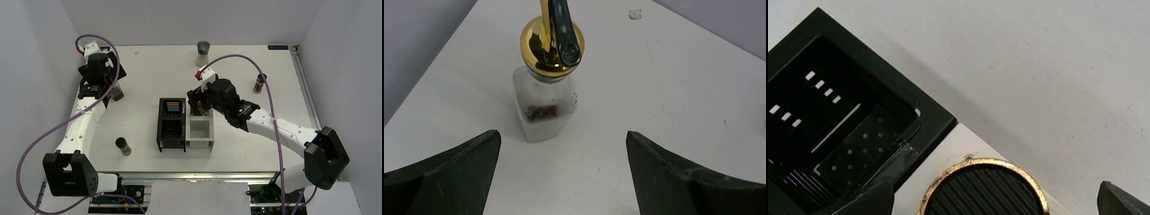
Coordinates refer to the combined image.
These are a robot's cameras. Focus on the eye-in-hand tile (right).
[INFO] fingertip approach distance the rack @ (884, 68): 8.4 cm
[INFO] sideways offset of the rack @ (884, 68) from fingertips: 6.3 cm left
